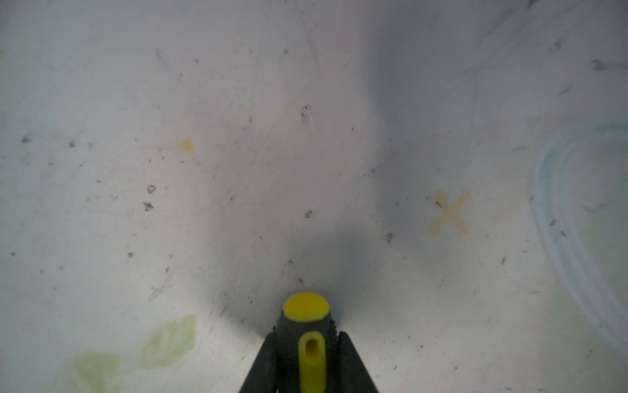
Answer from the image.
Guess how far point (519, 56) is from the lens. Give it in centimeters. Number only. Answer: 8.6
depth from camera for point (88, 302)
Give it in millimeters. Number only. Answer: 84
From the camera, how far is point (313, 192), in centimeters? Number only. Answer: 8.7
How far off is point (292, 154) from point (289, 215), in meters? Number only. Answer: 0.022
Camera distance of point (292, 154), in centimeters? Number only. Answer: 8.3
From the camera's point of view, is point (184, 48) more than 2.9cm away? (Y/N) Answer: Y
